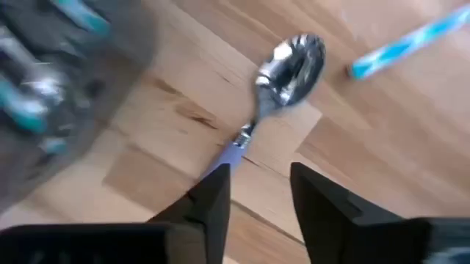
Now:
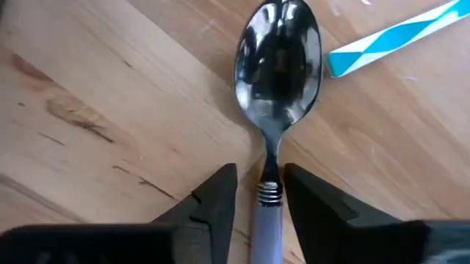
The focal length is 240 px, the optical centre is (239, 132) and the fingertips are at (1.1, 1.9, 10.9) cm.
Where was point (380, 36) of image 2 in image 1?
[385, 50]
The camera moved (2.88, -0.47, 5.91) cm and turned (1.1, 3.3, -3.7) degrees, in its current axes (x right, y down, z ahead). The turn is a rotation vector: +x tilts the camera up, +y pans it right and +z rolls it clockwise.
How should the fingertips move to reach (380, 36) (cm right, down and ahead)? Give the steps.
Match in image 1: (385, 50)
Lens distortion: small
Corrected for the turn = (385, 50) rotated by (-1.1, -3.3, 3.7) degrees = (370, 66)
Shift in y = 66 - 36 = 30 px
Pixels from centre = 66 - 132 = -66 px
Depth = (focal length · move down - pixels from centre · move ahead) / shift = (240 · (-0.47) - (-66) · 5.91) / 30 = (-112.8 - (-390.06)) / 30 = 277.26 / 30 = 9.2 cm
Right of the camera = (x - centre x) · depth / focal length = (380 - 239) · 9.2 / 240 = 5.4 cm
Down from the camera = (y - centre y) · depth / focal length = (36 - 132) · 9.2 / 240 = -3.7 cm
Offset = (right, down, depth) - fingertips = (5.4, -3.7, 9.2) - (1.1, 1.9, 10.9) = (4.3, -5.6, -1.7) cm
Between the fingers? no
